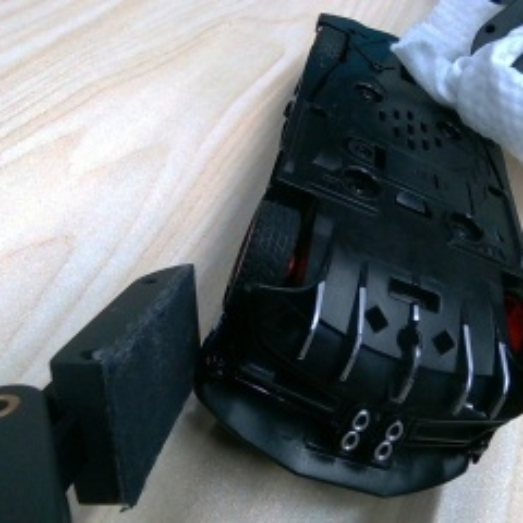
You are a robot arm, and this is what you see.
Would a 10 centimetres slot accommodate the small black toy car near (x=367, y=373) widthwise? Yes
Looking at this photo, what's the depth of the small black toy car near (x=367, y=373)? Estimated at 7.6 centimetres.
